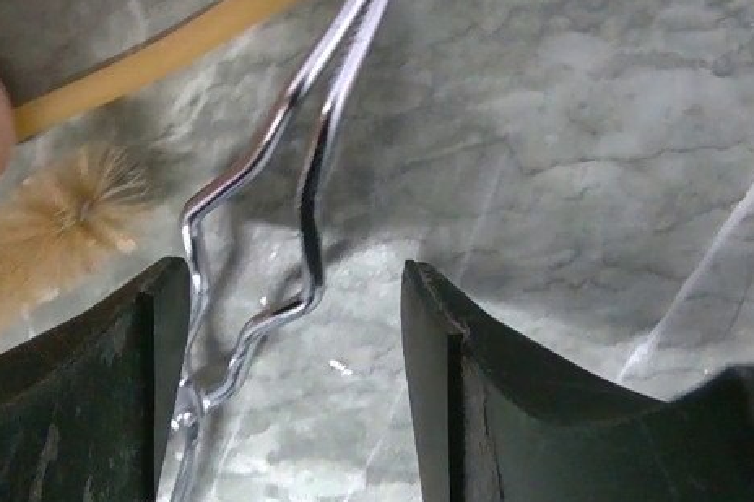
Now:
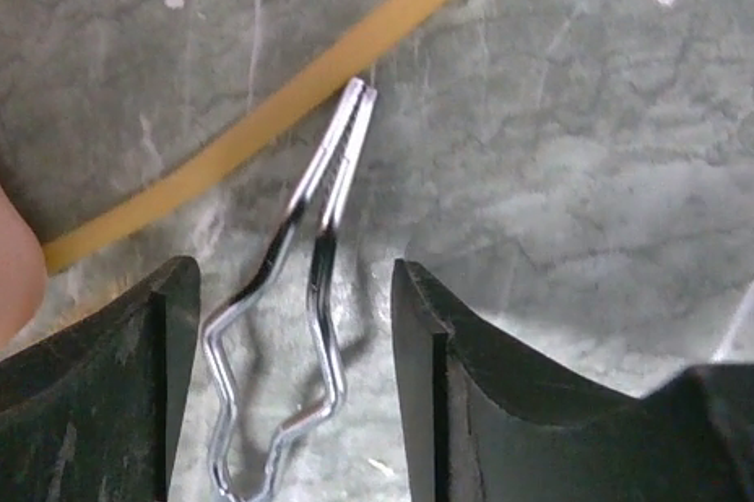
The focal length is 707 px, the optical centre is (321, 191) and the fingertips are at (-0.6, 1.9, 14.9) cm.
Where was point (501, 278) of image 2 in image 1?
[486, 179]
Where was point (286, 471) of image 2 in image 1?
[250, 368]
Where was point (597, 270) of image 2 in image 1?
[585, 178]
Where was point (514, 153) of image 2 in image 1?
[517, 46]
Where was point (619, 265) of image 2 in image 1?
[608, 175]
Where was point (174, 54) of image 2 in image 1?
out of view
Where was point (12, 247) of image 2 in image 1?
out of view
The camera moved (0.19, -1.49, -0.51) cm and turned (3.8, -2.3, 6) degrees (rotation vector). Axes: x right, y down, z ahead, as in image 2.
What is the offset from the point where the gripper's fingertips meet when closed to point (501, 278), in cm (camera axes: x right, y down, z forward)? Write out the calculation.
In image 1: (486, 179)
Lens distortion: small
Without the rotation = (486, 179) rotated by (-3.8, 2.3, -6) degrees = (517, 207)
Shift in y = 207 - 278 = -71 px
Pixels from centre = 207 - 191 = 16 px
Depth = (focal length * move down - pixels from centre * move ahead) / shift = (707 * (-1.49) - 16 * (-0.51)) / (-71) = (-1053.43 - (-8.16)) / (-71) = -1045.27 / (-71) = 14.7 cm
Right of the camera = (x - centre x) * depth / focal length = (501 - 321) * 14.7 / 707 = 3.7 cm
Down from the camera = (y - centre y) * depth / focal length = (278 - 191) * 14.7 / 707 = 1.8 cm
From the fingertips = (right, down, depth) - fingertips = (3.7, 1.8, 14.7) - (-0.6, 1.9, 14.9) = (4.3, -0.1, -0.2) cm
Between the fingers? maybe
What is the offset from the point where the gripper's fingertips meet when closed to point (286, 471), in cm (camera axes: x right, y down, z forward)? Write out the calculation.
In image 1: (250, 368)
Lens distortion: small
Without the rotation = (250, 368) rotated by (-3.8, 2.3, -6) degrees = (299, 423)
Shift in y = 423 - 471 = -48 px
Pixels from centre = 423 - 191 = 232 px
Depth = (focal length * move down - pixels from centre * move ahead) / shift = (707 * (-1.49) - 232 * (-0.51)) / (-48) = (-1053.43 - (-118.32)) / (-48) = -935.11 / (-48) = 19.5 cm
Right of the camera = (x - centre x) * depth / focal length = (286 - 321) * 19.5 / 707 = -1.0 cm
Down from the camera = (y - centre y) * depth / focal length = (471 - 191) * 19.5 / 707 = 7.7 cm
From the fingertips = (right, down, depth) - fingertips = (-1.0, 7.7, 19.5) - (-0.6, 1.9, 14.9) = (-0.4, 5.8, 4.6) cm
Between the fingers? no
